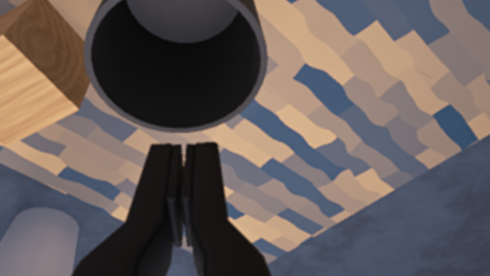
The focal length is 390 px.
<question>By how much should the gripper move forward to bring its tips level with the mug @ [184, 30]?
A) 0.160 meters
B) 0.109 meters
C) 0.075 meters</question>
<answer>A</answer>
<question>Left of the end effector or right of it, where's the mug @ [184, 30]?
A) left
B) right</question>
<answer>A</answer>
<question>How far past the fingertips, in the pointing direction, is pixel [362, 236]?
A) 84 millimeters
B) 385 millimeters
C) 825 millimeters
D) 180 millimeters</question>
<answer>D</answer>
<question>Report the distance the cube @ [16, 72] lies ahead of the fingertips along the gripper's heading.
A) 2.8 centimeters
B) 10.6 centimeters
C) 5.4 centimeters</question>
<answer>B</answer>
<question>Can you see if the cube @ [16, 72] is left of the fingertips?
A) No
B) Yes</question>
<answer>B</answer>
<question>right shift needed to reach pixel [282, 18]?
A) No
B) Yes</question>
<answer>B</answer>
